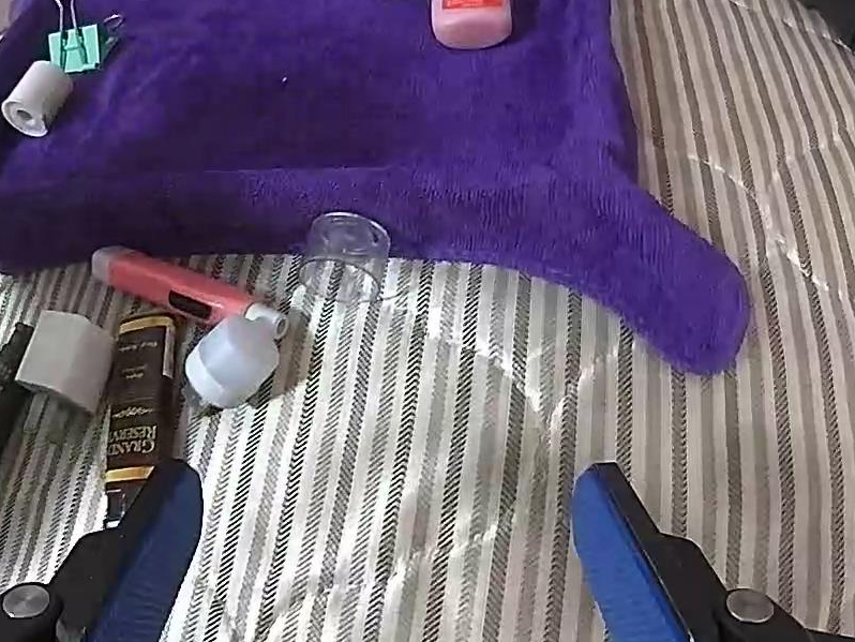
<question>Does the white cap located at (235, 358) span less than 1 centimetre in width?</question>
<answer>no</answer>
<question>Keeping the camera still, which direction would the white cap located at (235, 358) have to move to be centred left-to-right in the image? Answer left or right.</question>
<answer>right</answer>
